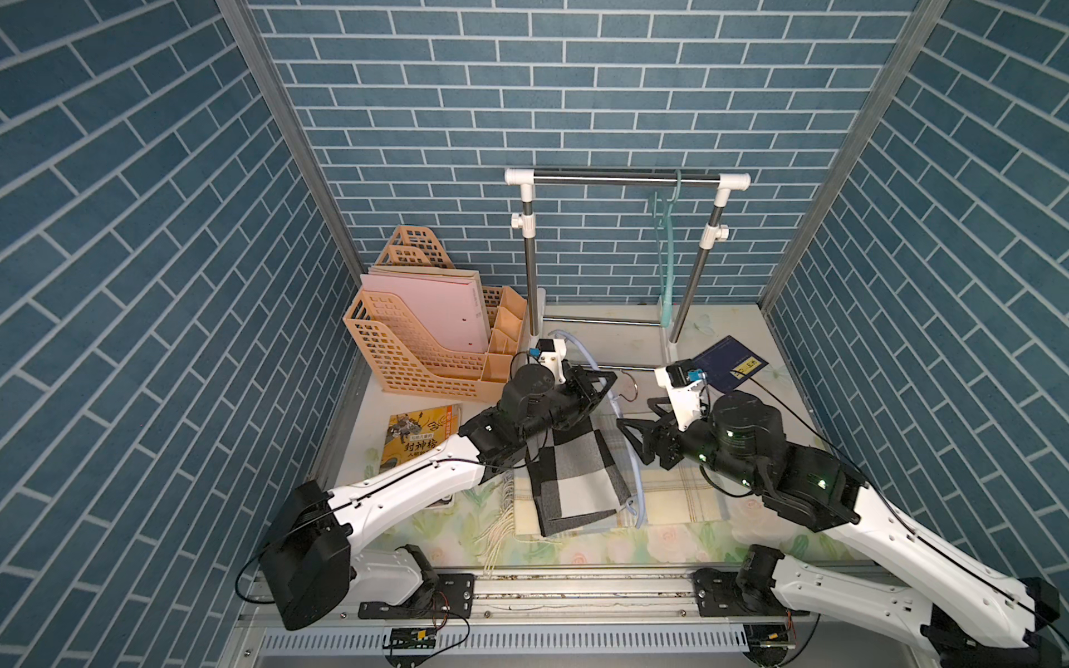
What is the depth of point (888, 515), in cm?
44.0
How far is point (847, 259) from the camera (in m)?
0.935
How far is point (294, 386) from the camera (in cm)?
88.9
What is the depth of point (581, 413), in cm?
65.6
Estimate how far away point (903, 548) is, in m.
0.424
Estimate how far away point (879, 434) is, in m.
0.841
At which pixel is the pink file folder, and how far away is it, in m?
(451, 314), 0.923 m
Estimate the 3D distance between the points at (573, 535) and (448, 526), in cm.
25.5
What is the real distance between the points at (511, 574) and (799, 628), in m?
0.521
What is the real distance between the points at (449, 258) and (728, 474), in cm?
86.1
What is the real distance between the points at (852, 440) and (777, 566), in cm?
43.7
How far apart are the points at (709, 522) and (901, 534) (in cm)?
44.5
